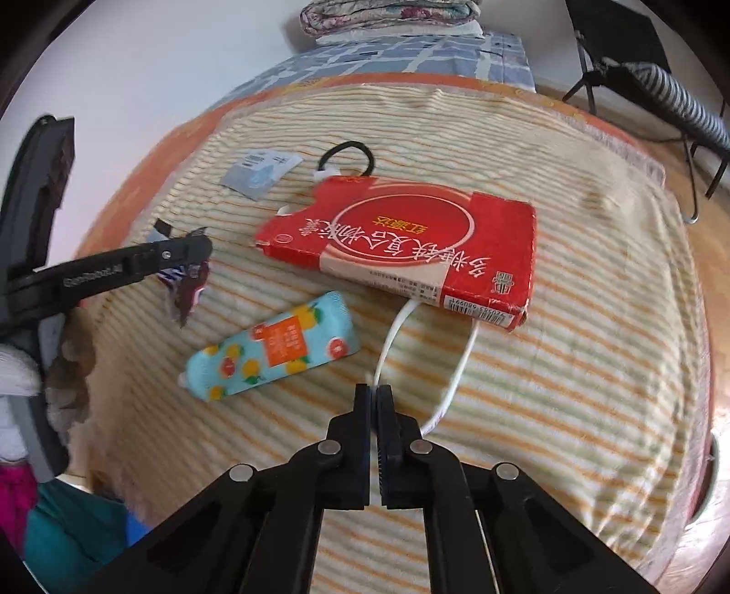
<question>Let me know the depth of the point at x=322, y=490. (Unit: metres) No need to be exact.</question>
<answer>0.06</answer>
<question>Camera-to-point at x=284, y=414 range in metres? No need to be exact.</question>
<answer>0.13</answer>
<question>Camera distance of the point at x=343, y=370 in metres? No need to be exact.</question>
<answer>0.14</answer>
<question>If you measured straight from the point at x=455, y=129 to the point at x=327, y=525 with a ruler, what would you get in metres? No need to be exact.</question>
<answer>0.30</answer>
